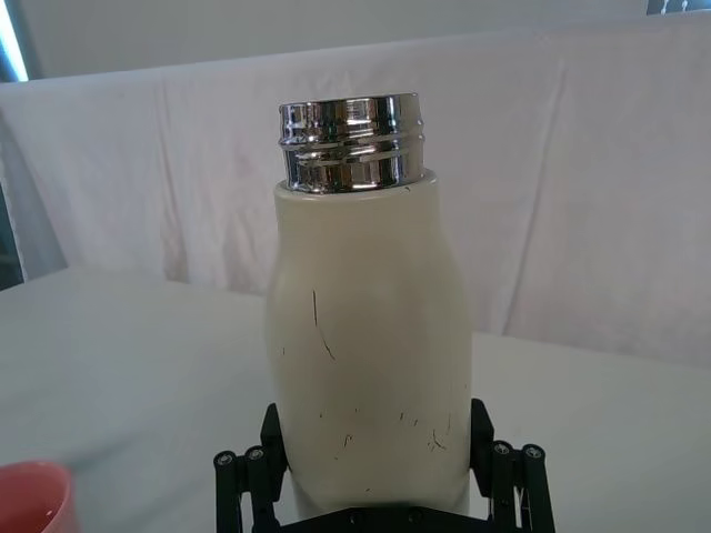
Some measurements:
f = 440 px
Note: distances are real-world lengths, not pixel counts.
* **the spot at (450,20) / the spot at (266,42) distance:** 13.6 in.
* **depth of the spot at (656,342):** 18.4 in.
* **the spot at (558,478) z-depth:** 11.7 in.
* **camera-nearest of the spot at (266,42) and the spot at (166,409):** The spot at (166,409).
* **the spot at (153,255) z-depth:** 29.7 in.
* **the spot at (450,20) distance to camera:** 25.9 in.
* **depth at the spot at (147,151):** 26.8 in.
